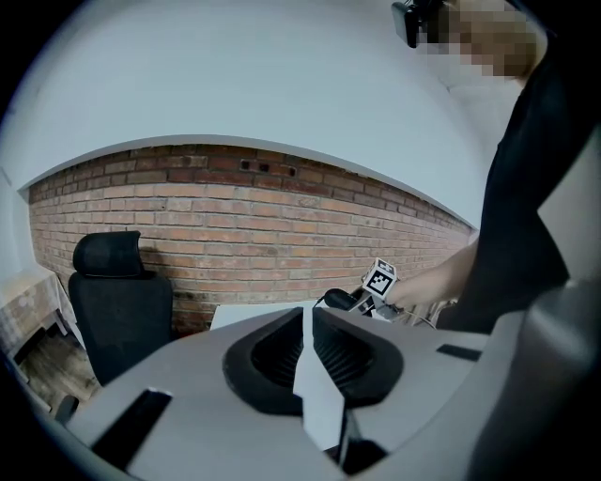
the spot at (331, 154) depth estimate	458 mm.
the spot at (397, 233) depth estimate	849 mm.
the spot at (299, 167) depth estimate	573 mm.
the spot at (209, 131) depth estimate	323 mm.
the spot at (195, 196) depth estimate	472 mm.
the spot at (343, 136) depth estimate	454 mm.
